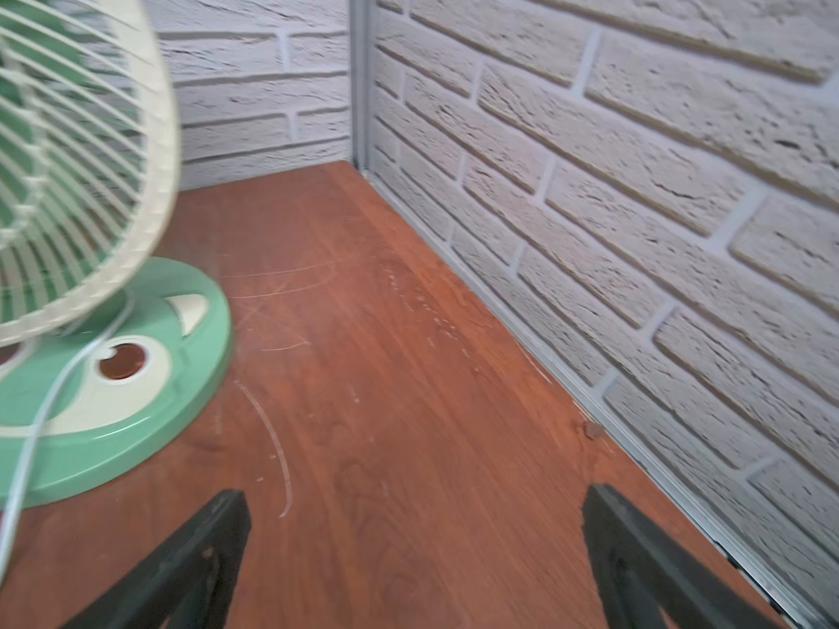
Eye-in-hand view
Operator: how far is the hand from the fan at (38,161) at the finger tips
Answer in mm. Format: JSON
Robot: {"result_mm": 279}
